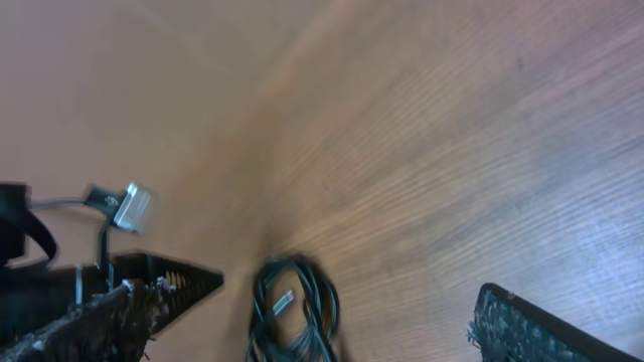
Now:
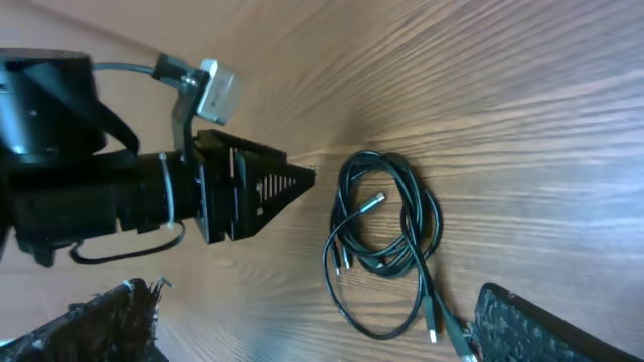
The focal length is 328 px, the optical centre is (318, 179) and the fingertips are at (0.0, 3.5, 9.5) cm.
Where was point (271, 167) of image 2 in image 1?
[178, 266]
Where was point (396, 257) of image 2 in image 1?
[305, 347]
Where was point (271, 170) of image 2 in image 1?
[178, 268]
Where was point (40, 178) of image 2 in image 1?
out of view
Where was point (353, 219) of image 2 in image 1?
[269, 323]
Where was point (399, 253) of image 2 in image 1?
[307, 343]
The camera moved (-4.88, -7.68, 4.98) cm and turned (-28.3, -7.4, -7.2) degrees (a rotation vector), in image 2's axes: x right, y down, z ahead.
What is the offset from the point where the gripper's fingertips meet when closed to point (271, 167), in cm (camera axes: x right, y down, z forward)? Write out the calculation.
Same point in image 1: (178, 266)
Lens distortion: small
Without the rotation = (178, 266) rotated by (28.3, 7.4, 7.2) degrees = (226, 85)
Shift in y = 85 − 167 = -82 px
Pixels from centre = 85 − 179 = -94 px
Depth = (focal length × move down − pixels from centre × move ahead) / shift = (328 × (-7.68) − (-94) × 4.98) / (-82) = (-2519.04 − (-468.12)) / (-82) = -2050.92 / (-82) = 25.0 cm
Right of the camera = (x − centre x) × depth / focal length = (271 − 318) × 25.0 / 328 = -3.6 cm
Down from the camera = (y − centre y) × depth / focal length = (167 − 179) × 25.0 / 328 = -0.9 cm
From the fingertips = (right, down, depth) − fingertips = (-3.6, -0.9, 25.0) − (0.0, 3.5, 9.5) = (-3.6, -4.4, 15.5) cm
Would closing now pinch that exact spot? no
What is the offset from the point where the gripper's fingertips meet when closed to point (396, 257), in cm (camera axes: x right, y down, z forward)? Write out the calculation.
Same point in image 1: (305, 347)
Lens distortion: small
Without the rotation = (305, 347) rotated by (28.3, 7.4, 7.2) degrees = (338, 172)
Shift in y = 172 − 257 = -85 px
Pixels from centre = 172 − 179 = -7 px
Depth = (focal length × move down − pixels from centre × move ahead) / shift = (328 × (-7.68) − (-7) × 4.98) / (-85) = (-2519.04 − (-34.86)) / (-85) = -2484.18 / (-85) = 29.2 cm
Right of the camera = (x − centre x) × depth / focal length = (396 − 318) × 29.2 / 328 = 6.9 cm
Down from the camera = (y − centre y) × depth / focal length = (257 − 179) × 29.2 / 328 = 6.9 cm
From the fingertips = (right, down, depth) − fingertips = (6.9, 6.9, 29.2) − (0.0, 3.5, 9.5) = (6.9, 3.4, 19.7) cm
Would closing now pinch that exact spot? no
